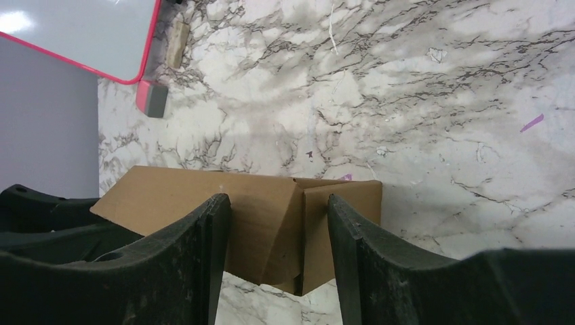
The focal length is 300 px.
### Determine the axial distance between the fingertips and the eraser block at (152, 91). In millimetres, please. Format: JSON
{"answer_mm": 235}

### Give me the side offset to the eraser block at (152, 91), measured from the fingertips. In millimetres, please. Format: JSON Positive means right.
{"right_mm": -171}

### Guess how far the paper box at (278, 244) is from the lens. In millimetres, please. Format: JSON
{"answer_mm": 128}

